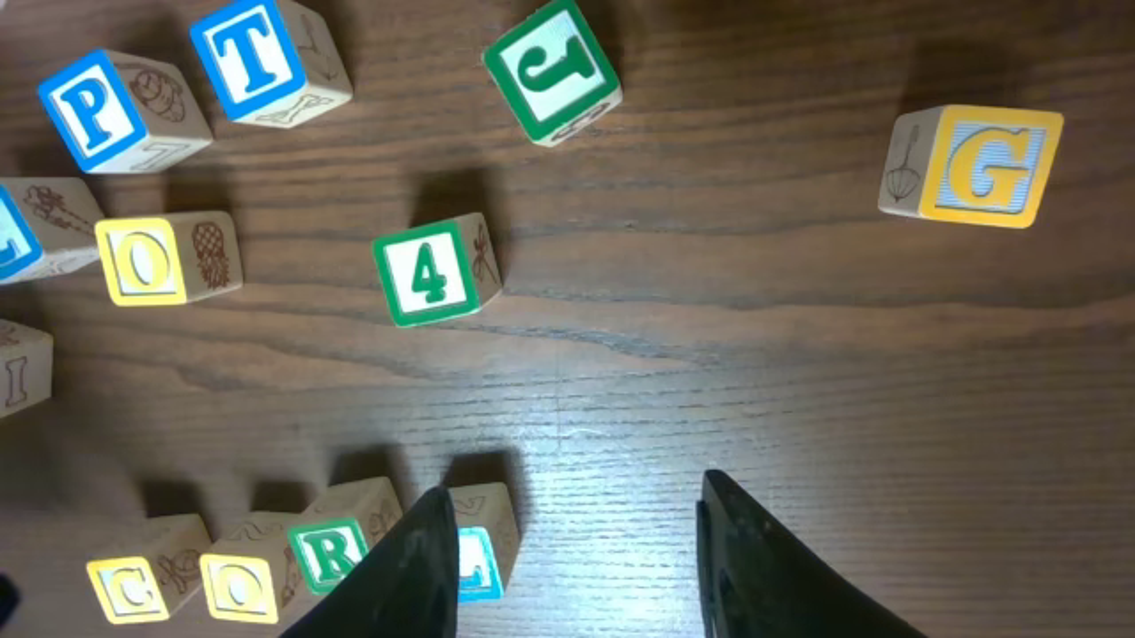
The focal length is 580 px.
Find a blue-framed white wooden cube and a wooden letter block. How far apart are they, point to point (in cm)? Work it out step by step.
Blue-framed white wooden cube: pixel (261, 41), depth ≈ 17.0 cm
Wooden letter block: pixel (970, 153), depth ≈ 15.1 cm
Difference across the image ≈ 20.1 cm
Depth difference = 17.0 − 15.1 = 1.9 cm
Straight-line distance = √(difference across the image² + depth difference²) = √(20.1² + 1.9²) = 20.2 cm
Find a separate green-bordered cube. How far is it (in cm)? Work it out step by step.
Location: (550, 68)
Opposite edges: (507, 102), (598, 46)
Span in pixels = √((598 − 507)² + (102 − 46)²) = 107 px
True span ≈ 3.0 cm
Distance from the camera = focal length × true span ÷ span in pixels = 580 × 3.0 ÷ 107 = 16.3 cm
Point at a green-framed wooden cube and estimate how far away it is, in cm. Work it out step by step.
Location: (438, 273)
Opposite edges: (383, 288), (494, 256)
Span in pixels = √((494 − 383)² + (288 − 256)²) = 116 px
True span ≈ 3.8 cm
Distance from the camera = focal length × true span ÷ span in pixels = 580 × 3.8 ÷ 116 = 19.0 cm
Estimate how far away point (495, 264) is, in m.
0.207
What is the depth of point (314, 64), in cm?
17.9
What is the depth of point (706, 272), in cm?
19.8
